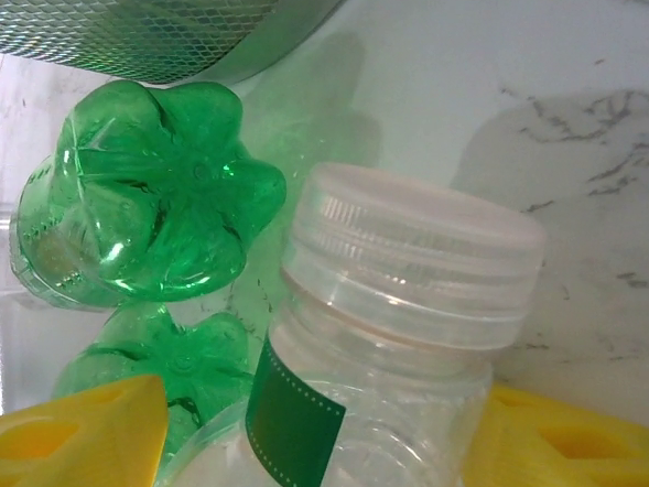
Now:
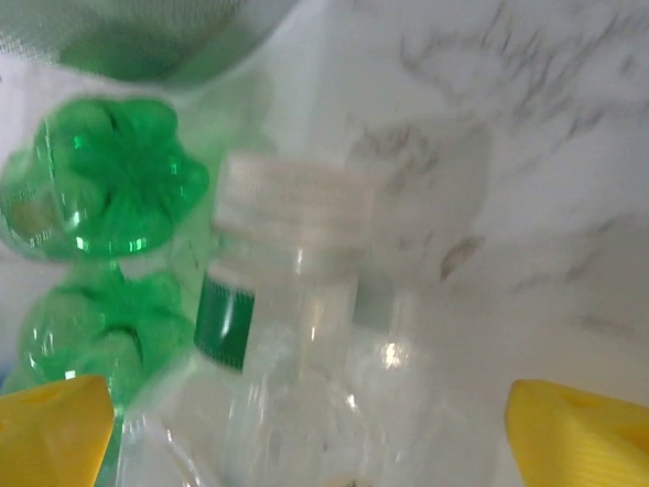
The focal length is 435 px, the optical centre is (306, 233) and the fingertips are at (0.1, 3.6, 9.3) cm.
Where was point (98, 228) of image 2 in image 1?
[145, 264]
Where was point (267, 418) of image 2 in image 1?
out of view
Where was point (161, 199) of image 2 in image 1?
[226, 220]
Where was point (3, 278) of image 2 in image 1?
[35, 327]
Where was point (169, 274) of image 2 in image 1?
[232, 318]
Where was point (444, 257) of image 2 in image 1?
out of view
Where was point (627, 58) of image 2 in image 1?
out of view
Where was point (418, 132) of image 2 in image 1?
[648, 100]
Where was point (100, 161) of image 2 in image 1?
[146, 170]
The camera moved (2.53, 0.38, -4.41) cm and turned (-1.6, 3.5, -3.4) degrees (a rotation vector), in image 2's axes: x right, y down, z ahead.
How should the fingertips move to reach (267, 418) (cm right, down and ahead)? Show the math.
Match in image 1: out of view, so can't triangulate
Estimated depth ~ 10.0 cm
Right of the camera = (x - centre x) * depth / focal length = (267 - 306) * 10.0 / 435 = -0.9 cm
Down from the camera = (y - centre y) * depth / focal length = (418 - 233) * 10.0 / 435 = 4.3 cm
Offset = (right, down, depth) - fingertips = (-0.9, 4.3, 10.0) - (0.1, 3.6, 9.3) = (-1.0, 0.7, 0.7) cm
Between the fingers? yes
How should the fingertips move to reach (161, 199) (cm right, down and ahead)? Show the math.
Match in image 1: (226, 220)
Lens distortion: small
Without the rotation = (226, 220) rotated by (1.6, -3.5, 3.4) degrees = (199, 202)
Disparity in x = 199 - 161 = 38 px
Pixels from centre = 199 - 306 = -107 px
Depth = (focal length * move right - pixels from centre * move ahead) / disparity = (435 * 2.53 - (-107) * (-4.41)) / 38 = (1100.55 - 471.87) / 38 = 628.68 / 38 = 16.5 cm
Right of the camera = (x - centre x) * depth / focal length = (161 - 306) * 16.5 / 435 = -5.5 cm
Down from the camera = (y - centre y) * depth / focal length = (199 - 233) * 16.5 / 435 = -1.3 cm
Offset = (right, down, depth) - fingertips = (-5.5, -1.3, 16.5) - (0.1, 3.6, 9.3) = (-5.6, -4.9, 7.2) cm
Between the fingers? no
